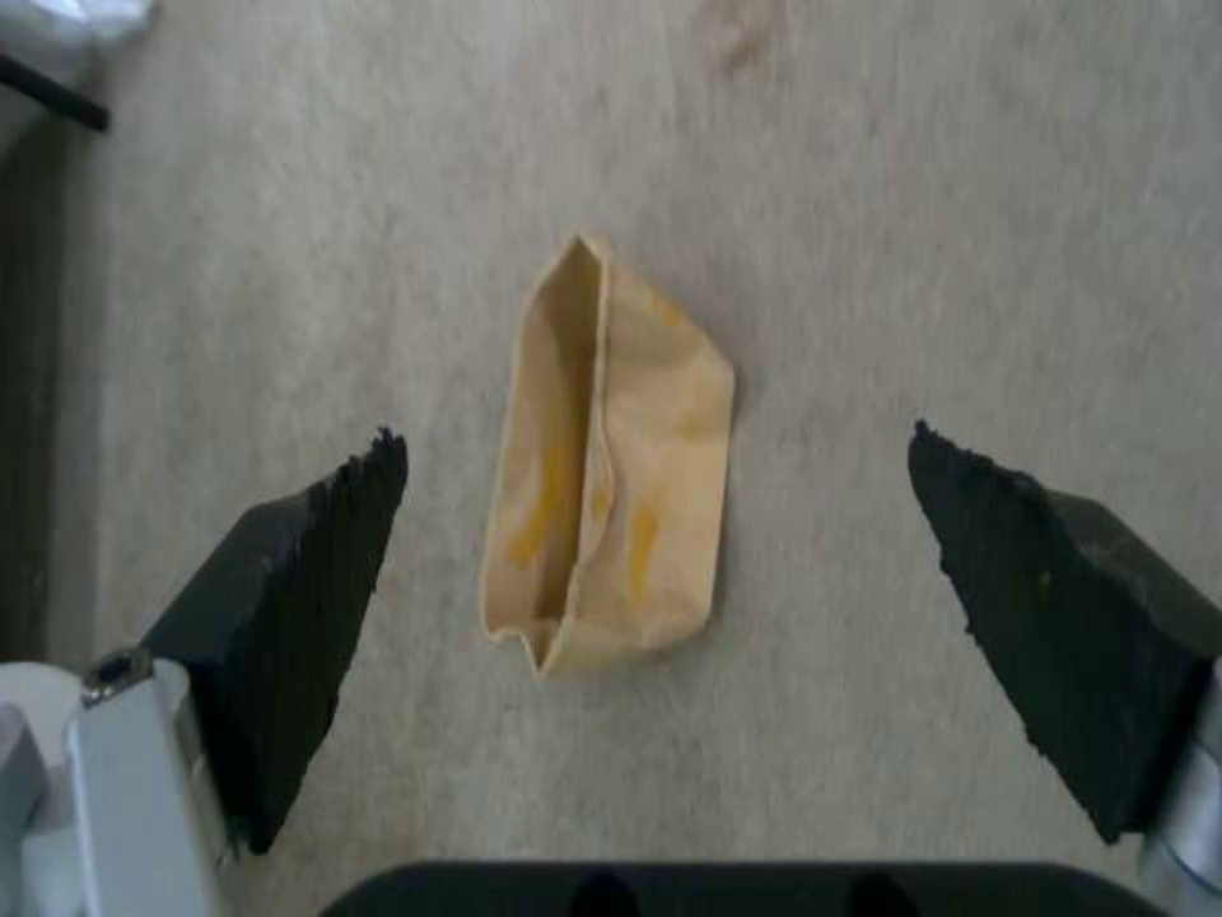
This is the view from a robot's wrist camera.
What does the brown paper bag measure across? Use centimetres. Reply in plain English. Looks like 12.0 cm.
If I'm looking through this camera, how far away is the brown paper bag? Use centimetres. Reply in plain English. 34.6 cm.
